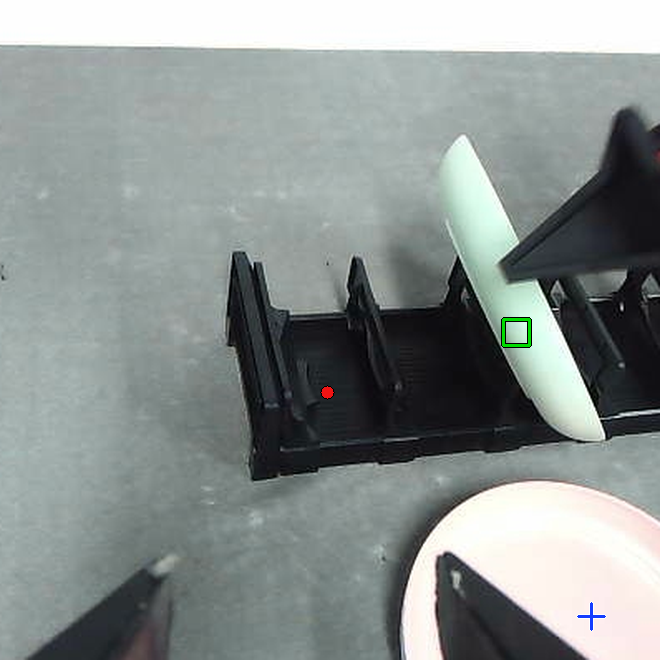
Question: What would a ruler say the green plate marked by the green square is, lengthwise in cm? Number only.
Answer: 17.2

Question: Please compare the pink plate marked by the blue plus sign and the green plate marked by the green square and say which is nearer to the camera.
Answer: green plate

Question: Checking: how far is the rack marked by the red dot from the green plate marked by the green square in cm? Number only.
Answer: 15.1

